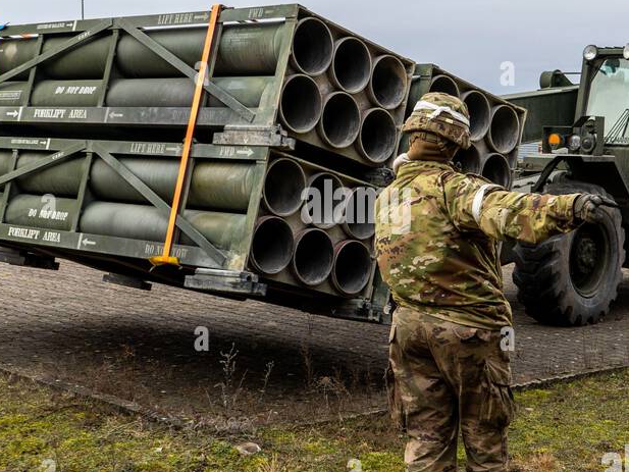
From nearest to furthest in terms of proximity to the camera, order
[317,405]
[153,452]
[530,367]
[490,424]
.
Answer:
[490,424] < [153,452] < [317,405] < [530,367]

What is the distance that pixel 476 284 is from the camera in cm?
465

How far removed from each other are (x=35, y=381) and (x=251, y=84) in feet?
9.45

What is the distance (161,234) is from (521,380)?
3.11m

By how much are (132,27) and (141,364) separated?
2828 mm

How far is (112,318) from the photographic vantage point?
11100mm

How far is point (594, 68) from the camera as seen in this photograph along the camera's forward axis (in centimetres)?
1214

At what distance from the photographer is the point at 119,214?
773 centimetres

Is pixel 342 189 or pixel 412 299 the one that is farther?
pixel 342 189

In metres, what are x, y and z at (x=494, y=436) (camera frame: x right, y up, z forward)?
(0.79, -0.88, 4.64)

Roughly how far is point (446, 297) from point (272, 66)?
2863 millimetres

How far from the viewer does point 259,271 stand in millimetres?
6938

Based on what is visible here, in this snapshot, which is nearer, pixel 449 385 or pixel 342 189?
pixel 449 385

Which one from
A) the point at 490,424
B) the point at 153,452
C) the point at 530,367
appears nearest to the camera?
the point at 490,424

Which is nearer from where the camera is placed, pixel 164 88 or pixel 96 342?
pixel 164 88

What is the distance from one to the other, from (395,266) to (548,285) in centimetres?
626

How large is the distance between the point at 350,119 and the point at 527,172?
4.84 metres

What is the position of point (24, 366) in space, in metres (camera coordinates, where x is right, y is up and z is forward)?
(-2.38, -1.07, 8.83)

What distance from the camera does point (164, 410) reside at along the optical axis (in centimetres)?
751

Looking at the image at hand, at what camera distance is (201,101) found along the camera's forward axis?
735 cm

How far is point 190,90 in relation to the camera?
750 cm

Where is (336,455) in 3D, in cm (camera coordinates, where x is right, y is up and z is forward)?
(14, -134, 651)

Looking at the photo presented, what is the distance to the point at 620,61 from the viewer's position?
39.6 feet
